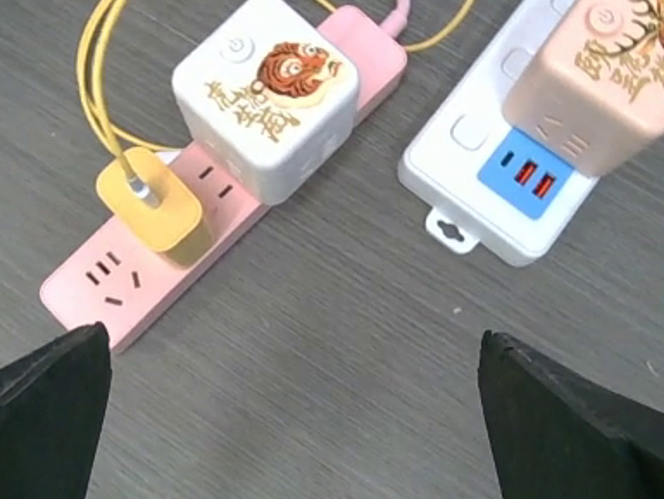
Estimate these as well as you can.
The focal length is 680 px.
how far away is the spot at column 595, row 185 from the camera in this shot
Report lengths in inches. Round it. I'd say 13 inches.
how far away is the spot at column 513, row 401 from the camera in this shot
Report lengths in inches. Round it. I'd say 5 inches.
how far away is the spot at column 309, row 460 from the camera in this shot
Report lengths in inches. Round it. I'd say 12 inches.
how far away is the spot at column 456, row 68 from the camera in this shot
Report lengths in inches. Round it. I'd say 14 inches.
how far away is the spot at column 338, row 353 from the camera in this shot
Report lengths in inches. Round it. I'd say 13 inches.
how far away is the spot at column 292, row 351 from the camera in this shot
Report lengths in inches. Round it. I'd say 13 inches.
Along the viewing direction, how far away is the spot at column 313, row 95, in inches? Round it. 10 inches.
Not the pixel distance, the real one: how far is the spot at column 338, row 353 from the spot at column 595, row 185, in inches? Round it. roughly 6 inches
